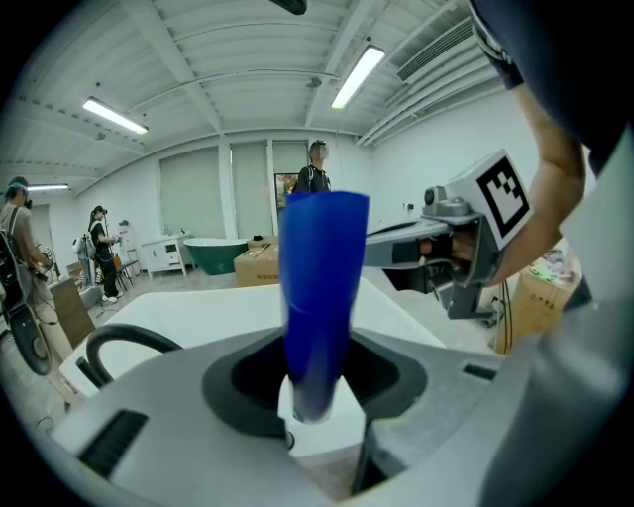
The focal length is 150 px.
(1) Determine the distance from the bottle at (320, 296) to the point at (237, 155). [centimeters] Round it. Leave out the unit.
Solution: 370
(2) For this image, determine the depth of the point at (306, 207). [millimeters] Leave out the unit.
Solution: 68
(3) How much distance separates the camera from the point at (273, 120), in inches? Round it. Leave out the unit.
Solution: 90
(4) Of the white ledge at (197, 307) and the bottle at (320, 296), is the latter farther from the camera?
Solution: nope
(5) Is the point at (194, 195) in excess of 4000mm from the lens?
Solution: nope
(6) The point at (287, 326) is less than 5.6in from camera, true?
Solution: yep
